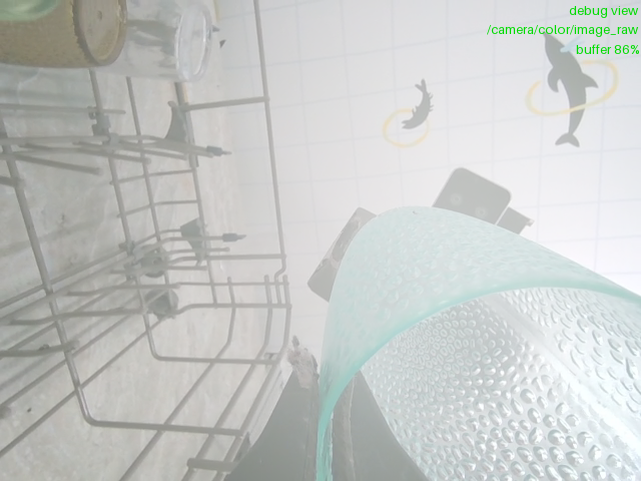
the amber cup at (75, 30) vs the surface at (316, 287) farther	the surface at (316, 287)
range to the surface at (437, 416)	13.1 cm
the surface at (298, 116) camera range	71.9 cm
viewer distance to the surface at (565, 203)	67.8 cm
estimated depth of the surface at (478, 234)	9.8 cm
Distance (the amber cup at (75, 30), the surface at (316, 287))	18.7 cm
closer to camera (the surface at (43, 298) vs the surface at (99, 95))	the surface at (43, 298)
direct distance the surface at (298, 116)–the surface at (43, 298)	53.9 cm
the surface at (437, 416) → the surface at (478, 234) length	6.8 cm
